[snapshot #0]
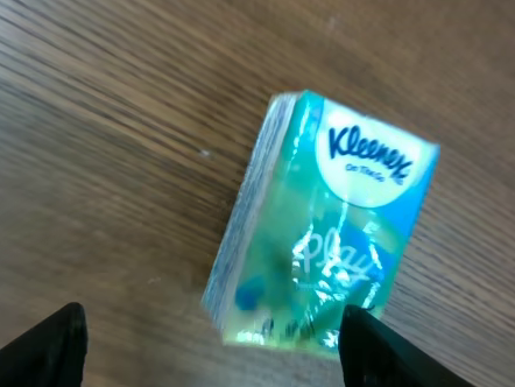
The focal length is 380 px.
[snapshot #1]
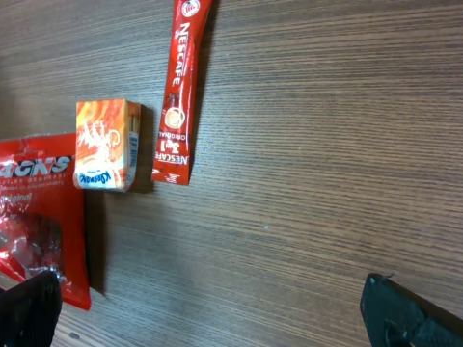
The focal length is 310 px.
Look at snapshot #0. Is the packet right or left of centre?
Right
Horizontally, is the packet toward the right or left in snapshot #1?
Left
